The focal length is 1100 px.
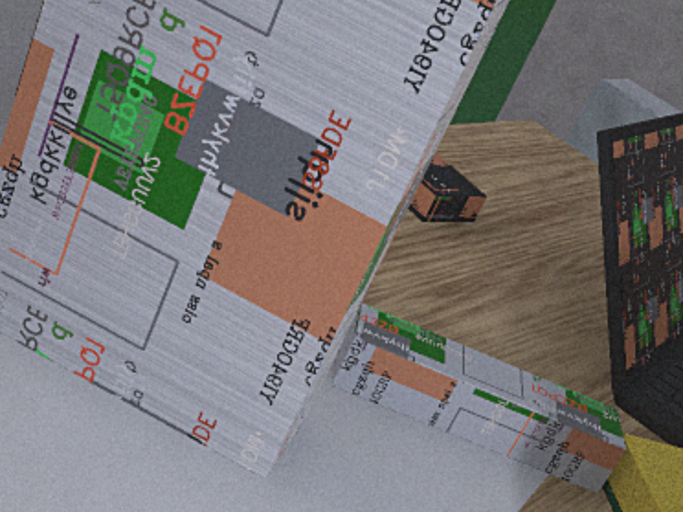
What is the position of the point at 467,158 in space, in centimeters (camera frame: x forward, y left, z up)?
(109.5, -12.6, 9.8)

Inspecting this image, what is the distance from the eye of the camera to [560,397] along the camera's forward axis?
0.674 metres

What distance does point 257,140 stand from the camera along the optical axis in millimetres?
496

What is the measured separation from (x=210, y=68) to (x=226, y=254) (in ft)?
0.289

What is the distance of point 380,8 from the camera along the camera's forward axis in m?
0.458

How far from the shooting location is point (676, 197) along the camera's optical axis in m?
0.868

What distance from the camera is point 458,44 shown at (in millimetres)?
453

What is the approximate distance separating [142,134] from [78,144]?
3.4 cm

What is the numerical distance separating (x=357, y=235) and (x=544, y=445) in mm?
233

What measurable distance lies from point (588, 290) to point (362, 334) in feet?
1.153

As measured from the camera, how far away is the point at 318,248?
0.505 metres

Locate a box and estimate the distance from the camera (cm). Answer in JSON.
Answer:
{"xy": [480, 399], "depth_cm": 64.8}

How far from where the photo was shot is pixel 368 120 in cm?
47.7

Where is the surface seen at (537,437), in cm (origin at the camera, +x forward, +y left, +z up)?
(65.6, -11.8, -10.9)

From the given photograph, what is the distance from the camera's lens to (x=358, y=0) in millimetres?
459
